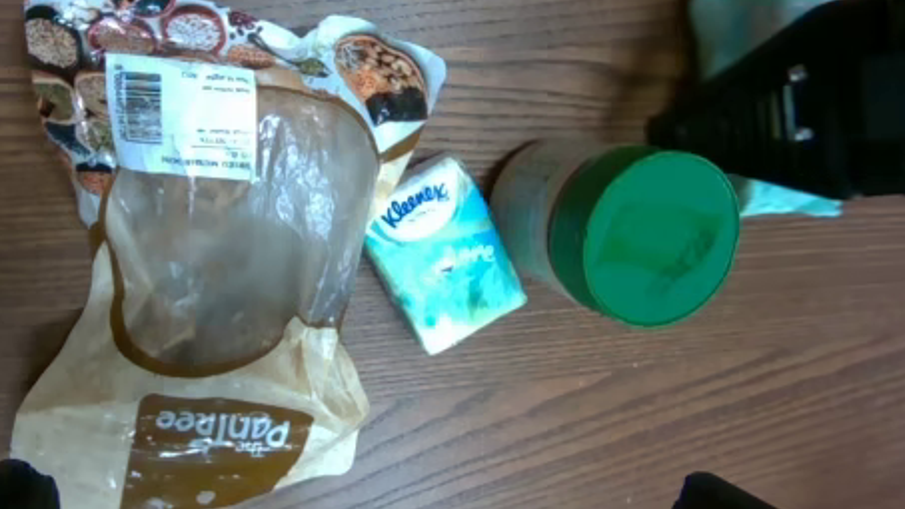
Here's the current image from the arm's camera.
### Before I do anything, I need to know how wide the teal tissue pack is. I need it in mm. Reply in plain English.
Approximately 52 mm.

### What would a ruler say the green-lidded jar is, lengthwise in mm? Reply in plain English.
Roughly 95 mm.

### Let me know the depth of the brown snack bag. I need it in mm. Reply in plain English.
Its depth is about 221 mm.

